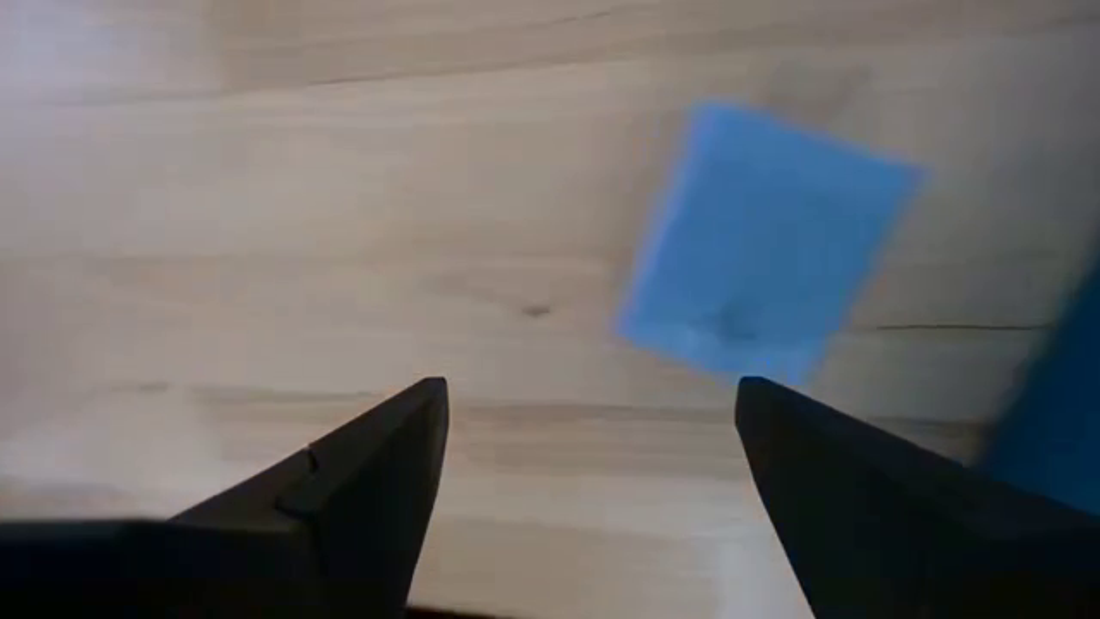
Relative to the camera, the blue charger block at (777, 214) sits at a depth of 0.112m.
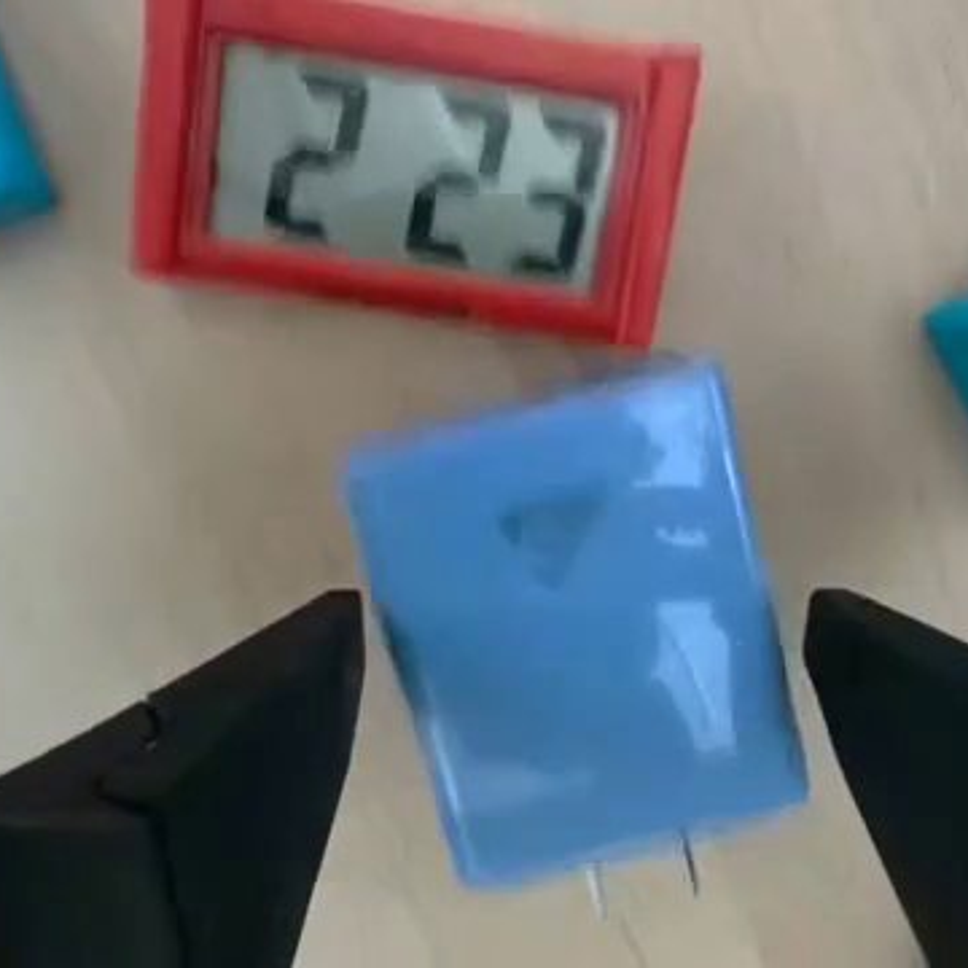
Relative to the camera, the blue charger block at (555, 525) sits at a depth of 0.095m.
